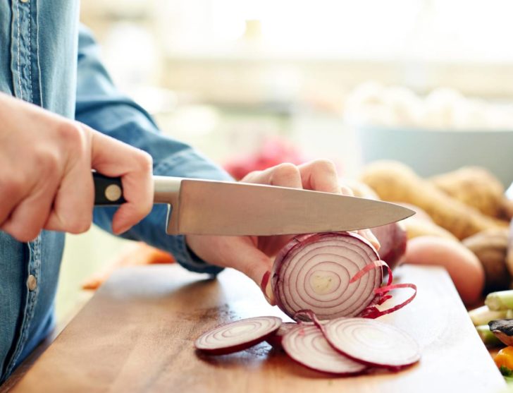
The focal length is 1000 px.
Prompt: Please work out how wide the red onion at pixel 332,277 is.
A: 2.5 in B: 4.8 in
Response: A

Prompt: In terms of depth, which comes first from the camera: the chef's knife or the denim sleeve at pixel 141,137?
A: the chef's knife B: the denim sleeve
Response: A

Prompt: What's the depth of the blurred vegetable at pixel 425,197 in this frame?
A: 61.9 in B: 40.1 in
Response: B

